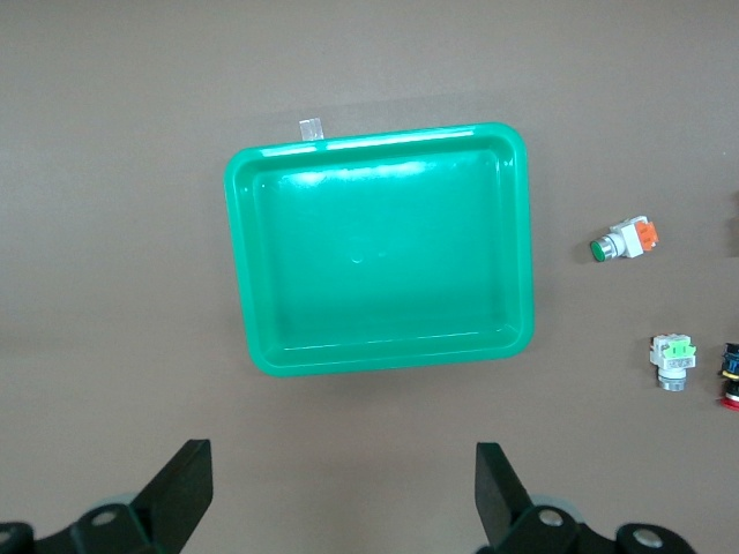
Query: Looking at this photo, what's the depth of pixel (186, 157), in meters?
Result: 0.51 m.
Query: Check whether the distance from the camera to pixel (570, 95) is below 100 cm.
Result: Yes.
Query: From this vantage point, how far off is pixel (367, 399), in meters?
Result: 0.57 m.
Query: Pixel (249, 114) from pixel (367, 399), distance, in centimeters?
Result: 37 cm.
